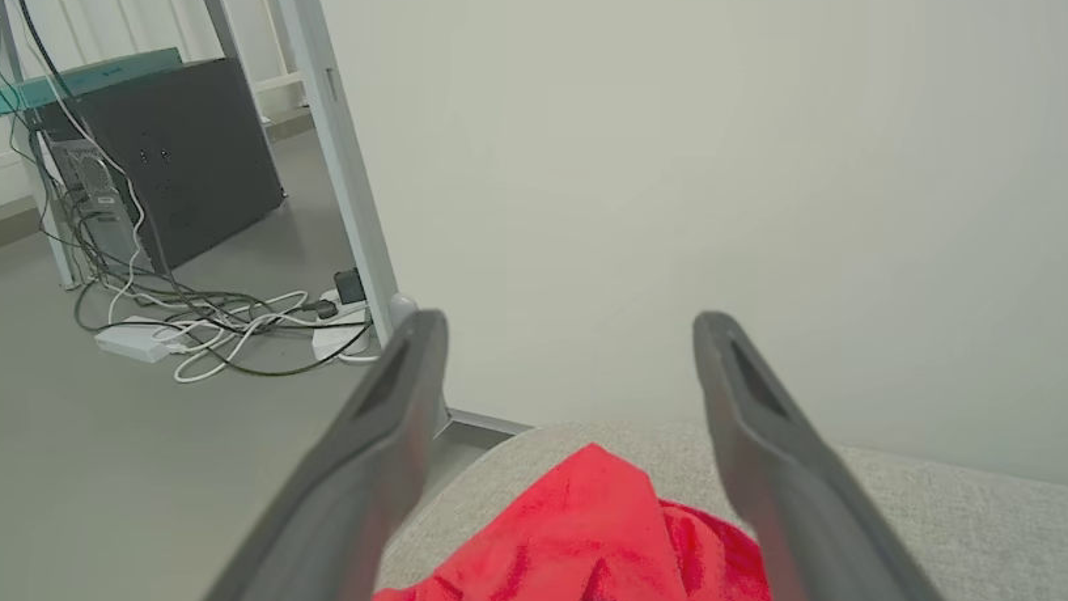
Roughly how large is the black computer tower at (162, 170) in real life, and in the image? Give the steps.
Physical size ≈ 44.0 cm
Opposite edges: (133, 78), (190, 256)
Apparent size = sqrt((190 - 133)^2 + (256 - 78)^2) = 187 px
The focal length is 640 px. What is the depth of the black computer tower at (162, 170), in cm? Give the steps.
Distance = focal length * physical size / apparent size = 640 * 44.0 / 187 = 150.6 cm
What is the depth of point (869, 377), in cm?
54.3
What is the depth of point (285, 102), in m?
3.02
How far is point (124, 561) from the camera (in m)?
0.78
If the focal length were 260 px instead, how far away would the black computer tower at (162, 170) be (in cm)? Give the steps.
Distance = focal length * physical size / apparent size = 260 * 44.0 / 187 = 61.2 cm
